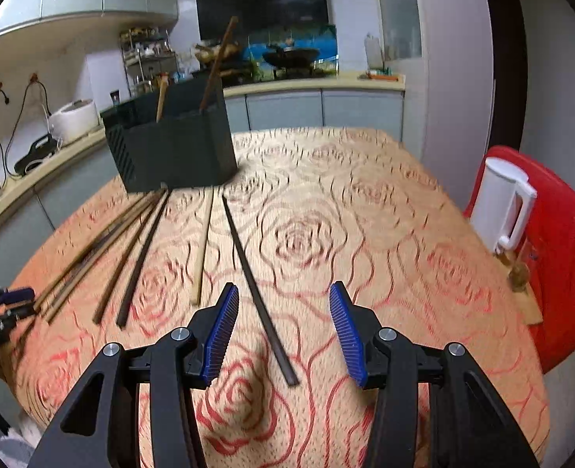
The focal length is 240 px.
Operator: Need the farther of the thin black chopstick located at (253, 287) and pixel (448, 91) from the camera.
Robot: pixel (448, 91)
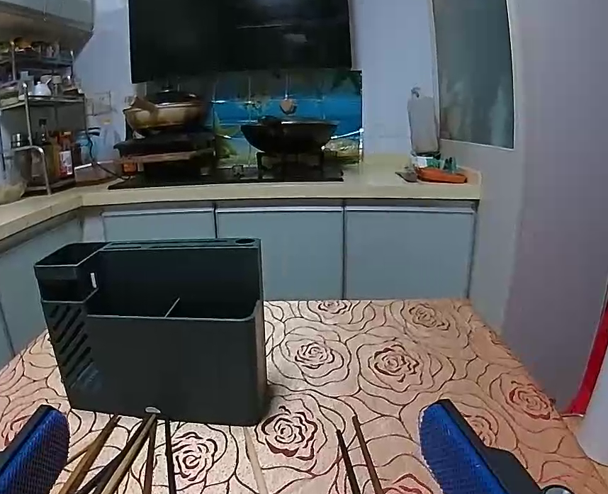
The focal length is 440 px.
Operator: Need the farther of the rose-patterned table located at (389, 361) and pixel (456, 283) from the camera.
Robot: pixel (456, 283)
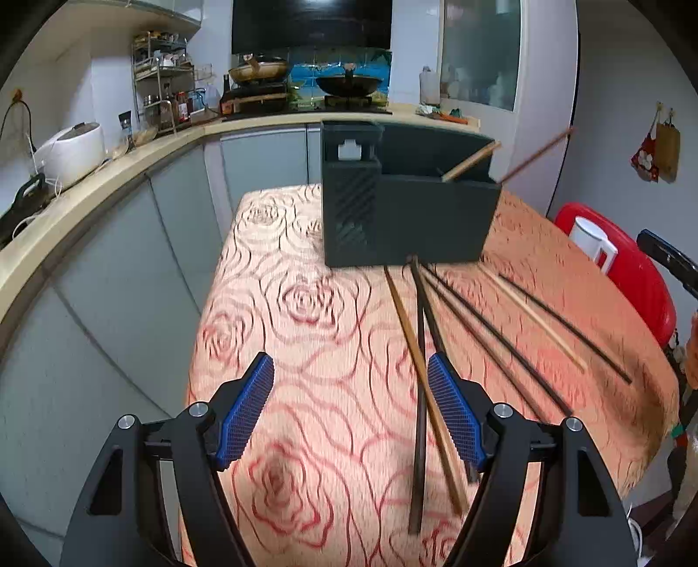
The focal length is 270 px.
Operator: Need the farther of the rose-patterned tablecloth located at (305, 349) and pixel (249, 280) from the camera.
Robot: pixel (249, 280)
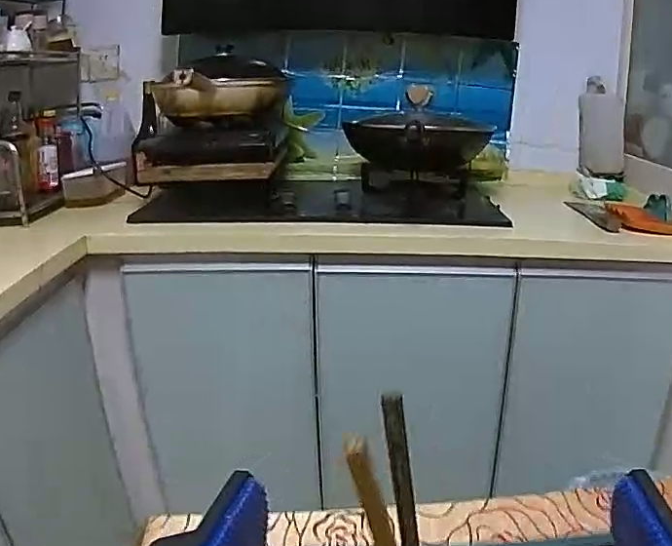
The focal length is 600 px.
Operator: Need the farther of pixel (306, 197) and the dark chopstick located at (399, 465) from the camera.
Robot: pixel (306, 197)
